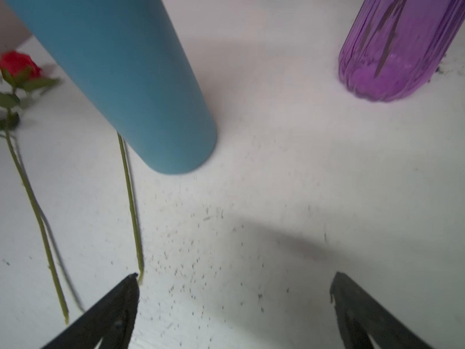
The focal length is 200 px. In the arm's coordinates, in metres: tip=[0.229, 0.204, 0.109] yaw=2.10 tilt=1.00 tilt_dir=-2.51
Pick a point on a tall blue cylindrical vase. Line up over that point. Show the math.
Tall blue cylindrical vase: at (113, 42)
Going straight down, the gripper lands at: (253, 287)
Offset right in the image ≈ -0.066 m
Offset up in the image ≈ 0.121 m
Image right, in the arm's axes = (cos(yaw), sin(yaw)) = (cos(2.10), sin(2.10)) = (-0.505, 0.863)
Image up, in the arm's axes = (-sin(yaw), cos(yaw)) = (-0.863, -0.505)
Move = offset right × image right + offset up × image up = -0.066 × (-0.505, 0.863) + 0.121 × (-0.863, -0.505) = (-0.071, -0.118) m
Target = tip + move = (0.229, 0.204) + (-0.071, -0.118) = (0.158, 0.086) m
Distance to move = √((-0.071)² + (-0.118)²) = 0.138 m
Lined up to begin with (within 0.02 m)? 0.138 ≥ 0.02, so no
